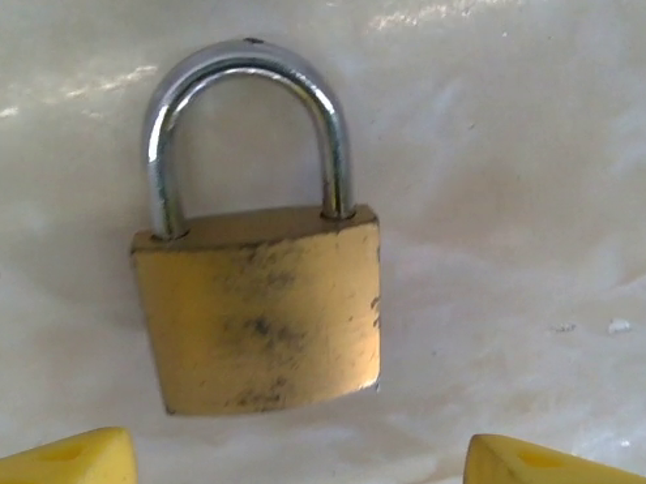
**What's the range from the camera to pixel (103, 435)?
A) 15.5 centimetres
B) 4.5 centimetres
C) 8.3 centimetres**
C

**How far from the camera would you say the brass padlock at (260, 318) is?
A) 15.4 centimetres
B) 9.7 centimetres**
B

**Could you check which is nearer to the camera, pixel (589, 433) or pixel (473, 123)?
A) pixel (589, 433)
B) pixel (473, 123)**
B

**Along the viewing direction, how far away is pixel (547, 55)?
A) 20.1 centimetres
B) 10.8 centimetres**
B

**How far does pixel (197, 266) lie from the point of view of this shot?
A) 4.3 centimetres
B) 20.2 centimetres
C) 44.0 centimetres
D) 9.3 centimetres**
D

**Say how far pixel (505, 325) is from pixel (547, 55).
A) 27.7 centimetres
B) 6.3 centimetres
C) 13.2 centimetres**
B

**I'd like the distance from the camera to pixel (505, 325).
A) 7.4 centimetres
B) 13.1 centimetres**
B

